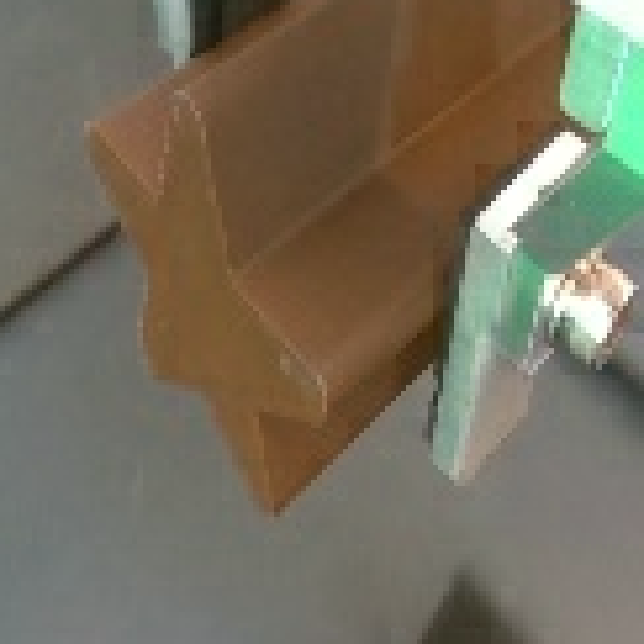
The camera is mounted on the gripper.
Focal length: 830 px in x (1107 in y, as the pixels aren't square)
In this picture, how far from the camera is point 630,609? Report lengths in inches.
12.2 in

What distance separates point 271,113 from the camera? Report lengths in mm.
125 mm

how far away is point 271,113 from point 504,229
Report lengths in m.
0.037 m

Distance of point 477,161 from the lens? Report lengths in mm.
134 mm

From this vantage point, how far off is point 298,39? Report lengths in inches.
5.1 in

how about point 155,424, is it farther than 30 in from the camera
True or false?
False

